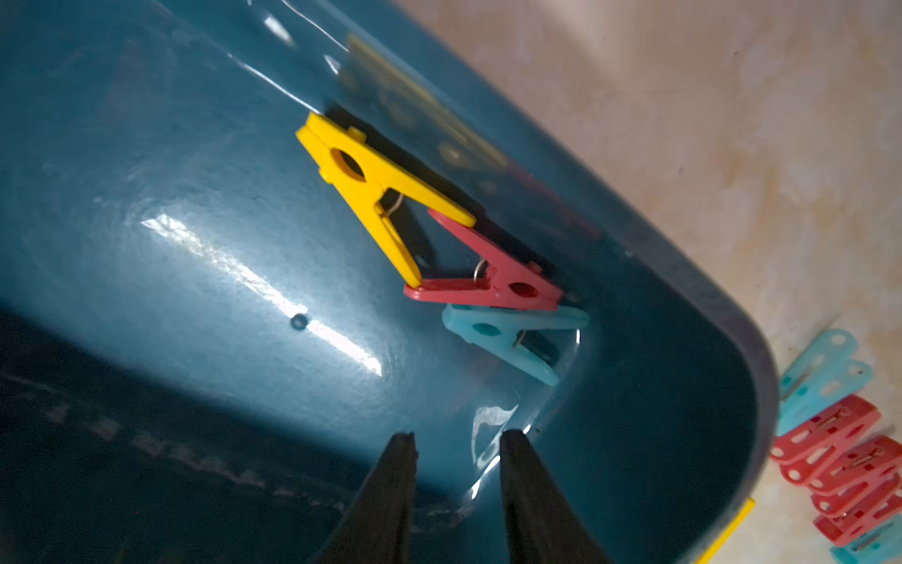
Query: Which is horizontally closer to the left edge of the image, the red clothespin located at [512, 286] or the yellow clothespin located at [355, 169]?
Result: the yellow clothespin
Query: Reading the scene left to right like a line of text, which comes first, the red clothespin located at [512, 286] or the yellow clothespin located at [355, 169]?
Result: the yellow clothespin
